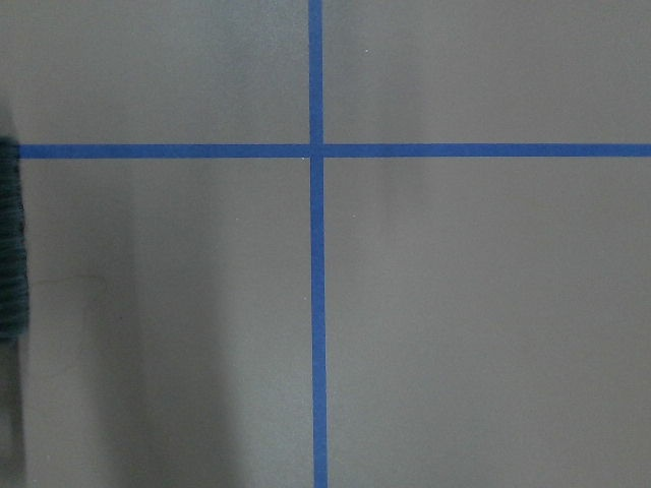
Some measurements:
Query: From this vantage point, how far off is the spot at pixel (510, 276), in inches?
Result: Roughly 14.0 in.
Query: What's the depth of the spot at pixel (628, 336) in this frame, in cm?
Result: Roughly 36.4 cm.
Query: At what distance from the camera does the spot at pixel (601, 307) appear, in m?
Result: Roughly 0.362 m.
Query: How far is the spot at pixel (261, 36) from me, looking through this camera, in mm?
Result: Roughly 339 mm.
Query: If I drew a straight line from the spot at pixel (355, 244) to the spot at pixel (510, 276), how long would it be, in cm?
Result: Roughly 12.0 cm.
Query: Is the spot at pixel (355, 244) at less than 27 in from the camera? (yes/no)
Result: Yes.
